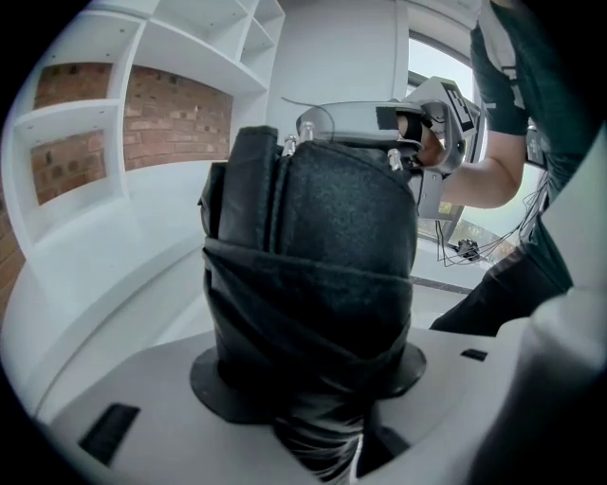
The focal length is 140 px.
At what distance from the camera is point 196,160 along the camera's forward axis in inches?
24.37

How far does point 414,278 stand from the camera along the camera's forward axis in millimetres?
1141

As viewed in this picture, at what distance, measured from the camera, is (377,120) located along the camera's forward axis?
80 mm

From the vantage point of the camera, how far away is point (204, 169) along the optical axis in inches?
23.75

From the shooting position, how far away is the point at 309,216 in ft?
0.246

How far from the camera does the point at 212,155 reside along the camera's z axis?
717 millimetres

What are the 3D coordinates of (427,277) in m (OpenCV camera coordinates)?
(1.157, 0.319, 1.104)

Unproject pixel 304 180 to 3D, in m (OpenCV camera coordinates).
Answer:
(-0.001, -0.034, 0.073)

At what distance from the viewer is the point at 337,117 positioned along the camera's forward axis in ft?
0.267

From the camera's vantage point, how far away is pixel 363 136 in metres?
0.087

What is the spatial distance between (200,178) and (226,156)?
1.207ft

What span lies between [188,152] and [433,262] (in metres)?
1.959
